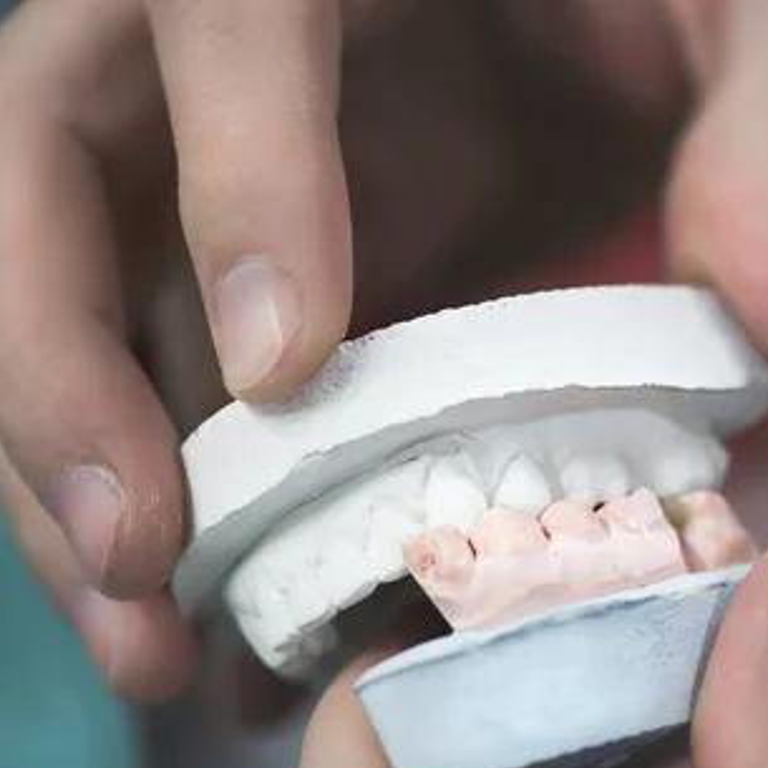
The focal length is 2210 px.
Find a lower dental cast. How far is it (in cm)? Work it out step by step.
Pixel: (570, 555)
Edge pixels: (416, 580), (741, 527)
Apparent size = √((741 − 416)² + (580 − 527)²) = 329 px
Physical size ≈ 3.3 cm
Distance = focal length × physical size ÷ apparent size = 2210 × 3.3 ÷ 329 = 22.2 cm
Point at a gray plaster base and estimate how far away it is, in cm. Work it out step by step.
Pixel: (547, 696)
Edge pixels: (386, 751), (744, 575)
Apparent size = √((744 − 386)² + (751 − 575)²) = 399 px
Physical size ≈ 4.0 cm
Distance = focal length × physical size ÷ apparent size = 2210 × 4.0 ÷ 399 = 22.2 cm
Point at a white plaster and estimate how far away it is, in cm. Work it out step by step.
Pixel: (457, 401)
Edge pixels: (195, 497), (734, 326)
Apparent size = √((734 − 195)² + (497 − 326)²) = 565 px
Physical size ≈ 5.8 cm
Distance = focal length × physical size ÷ apparent size = 2210 × 5.8 ÷ 565 = 22.7 cm
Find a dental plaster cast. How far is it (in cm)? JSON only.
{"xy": [492, 530], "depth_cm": 22.4}
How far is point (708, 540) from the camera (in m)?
0.23
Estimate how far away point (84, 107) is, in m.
0.31
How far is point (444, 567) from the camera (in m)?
0.22
